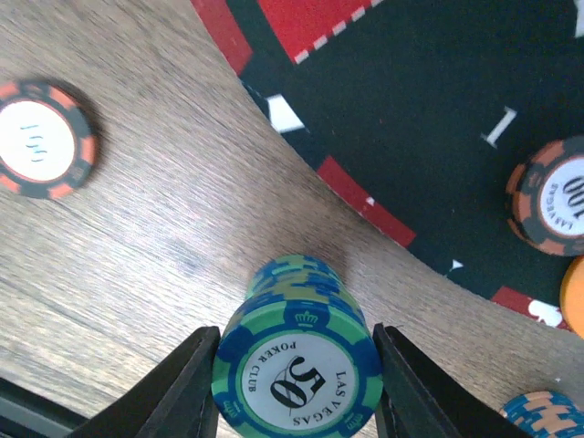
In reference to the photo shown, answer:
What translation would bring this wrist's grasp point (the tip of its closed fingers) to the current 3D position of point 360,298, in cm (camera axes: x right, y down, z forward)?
(2.6, -0.3, 4.6)

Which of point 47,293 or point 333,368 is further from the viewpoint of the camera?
point 47,293

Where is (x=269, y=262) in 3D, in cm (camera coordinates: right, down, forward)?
(-0.8, 1.7, 13.6)

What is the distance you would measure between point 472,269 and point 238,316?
96mm

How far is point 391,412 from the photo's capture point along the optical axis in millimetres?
81

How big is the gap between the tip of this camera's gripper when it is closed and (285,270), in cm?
3.2

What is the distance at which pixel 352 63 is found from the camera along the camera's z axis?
119mm

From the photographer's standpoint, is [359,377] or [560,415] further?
[560,415]

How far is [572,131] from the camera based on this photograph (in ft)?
0.407

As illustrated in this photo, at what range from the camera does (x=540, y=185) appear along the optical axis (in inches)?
4.51

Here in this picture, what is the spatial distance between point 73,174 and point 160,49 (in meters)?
0.053

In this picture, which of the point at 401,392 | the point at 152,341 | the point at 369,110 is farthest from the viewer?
the point at 152,341

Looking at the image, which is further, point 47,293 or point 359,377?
point 47,293

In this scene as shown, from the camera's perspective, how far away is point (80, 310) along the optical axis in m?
0.142

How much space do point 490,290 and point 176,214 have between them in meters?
0.124

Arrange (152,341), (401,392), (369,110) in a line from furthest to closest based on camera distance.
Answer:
(152,341) → (369,110) → (401,392)

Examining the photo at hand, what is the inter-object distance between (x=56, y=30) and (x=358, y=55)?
0.335 ft

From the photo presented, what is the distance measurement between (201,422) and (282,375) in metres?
0.021

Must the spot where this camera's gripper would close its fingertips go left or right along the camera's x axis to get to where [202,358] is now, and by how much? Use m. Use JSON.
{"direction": "left", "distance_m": 0.020}

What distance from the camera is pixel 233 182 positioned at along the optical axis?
13.1 cm

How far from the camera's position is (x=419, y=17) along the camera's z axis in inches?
4.57

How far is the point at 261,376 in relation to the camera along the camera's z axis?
0.081 meters

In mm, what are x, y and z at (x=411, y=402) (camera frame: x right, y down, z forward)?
(23, 35, 67)

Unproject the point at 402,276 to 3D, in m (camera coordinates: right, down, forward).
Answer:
(0.044, 0.022, 0.139)

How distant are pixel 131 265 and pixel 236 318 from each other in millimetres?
73

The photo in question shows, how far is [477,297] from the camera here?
0.462ft

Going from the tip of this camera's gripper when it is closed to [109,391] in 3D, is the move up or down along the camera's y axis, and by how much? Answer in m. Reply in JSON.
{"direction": "down", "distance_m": 0.039}
